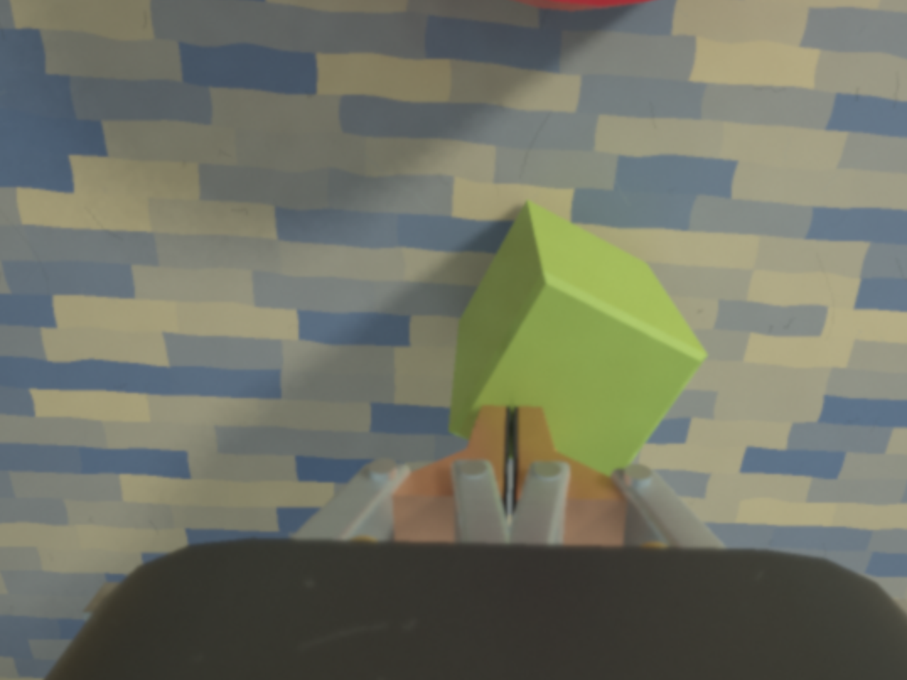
How do I reposition the tool tip sideways and up or down so it's aimed at the block @ (x=572, y=341), in millimetres?
-> 12 millimetres to the right; 19 millimetres up.
How do I reposition the tool tip sideways and up or down so it's aimed at the surface at (x=157, y=299)?
1. 100 millimetres to the right; 6 millimetres up 2. 100 millimetres to the left; 6 millimetres up
-> 2.
How do I reposition the tool tip sideways and up or down so it's aimed at the surface at (x=676, y=43)?
1. 41 millimetres to the right; 73 millimetres up 2. 41 millimetres to the right; 73 millimetres down 3. 41 millimetres to the left; 73 millimetres down 4. 41 millimetres to the left; 73 millimetres up
-> 1.
How much farther forward along the gripper's pointing direction is the surface at (x=676, y=43) than the fingertips?
1. 63 millimetres 2. 30 millimetres
-> 1.
Along the gripper's forward direction, how far do the fingertips have left to the surface at (x=157, y=299)?
1. 38 millimetres 2. 57 millimetres 3. 86 millimetres 4. 129 millimetres
-> 2.
